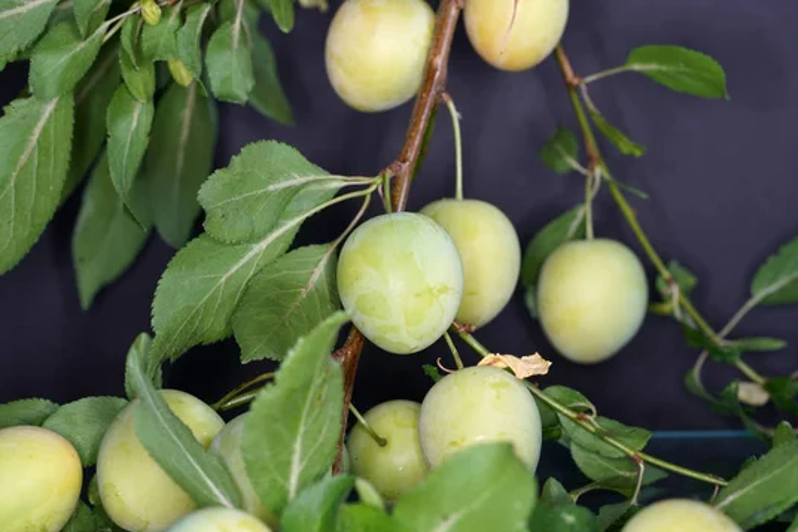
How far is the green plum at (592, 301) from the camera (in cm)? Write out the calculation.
Edges: (592, 239), (592, 364)
True size ≈ 4.2 cm
Size in pixels = 364 − 239 = 125 px
Focal length ≈ 2840 px
Distance = focal length × true size / size in pixels = 2840 × 4.2 / 125 = 95.4 cm
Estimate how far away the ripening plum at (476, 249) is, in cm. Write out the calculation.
Edges: (444, 198), (484, 325)
True size ≈ 4.2 cm
Size in pixels = √((484 − 444)² + (325 − 198)²) = 133 px
Distance = focal length × true size / size in pixels = 2840 × 4.2 / 133 = 89.7 cm
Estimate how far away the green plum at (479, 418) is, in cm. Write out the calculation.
Edges: (418, 423), (541, 423)
True size ≈ 3.6 cm
Size in pixels = 541 − 418 = 123 px
Distance = focal length × true size / size in pixels = 2840 × 3.6 / 123 = 83.1 cm
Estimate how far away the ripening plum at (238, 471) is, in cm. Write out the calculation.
Edges: (243, 413), (273, 528)
True size ≈ 3.3 cm
Size in pixels = √((273 − 243)² + (528 − 413)²) = 119 px
Distance = focal length × true size / size in pixels = 2840 × 3.3 / 119 = 78.8 cm
